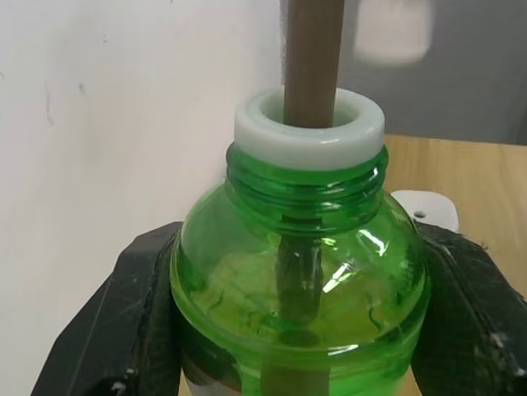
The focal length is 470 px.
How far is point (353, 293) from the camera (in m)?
0.07
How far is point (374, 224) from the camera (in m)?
0.07
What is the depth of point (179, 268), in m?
0.07
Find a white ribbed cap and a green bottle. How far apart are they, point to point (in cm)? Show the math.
White ribbed cap: at (347, 145), depth ≈ 6.2 cm
Green bottle: at (300, 273), depth ≈ 6.6 cm
Gap in the image plane ≈ 1.9 cm
Depth gap = 6.6 - 6.2 = 0.4 cm
Distance = √(gap in the image plane² + depth gap²) = √(1.9² + 0.4²) = 1.9 cm
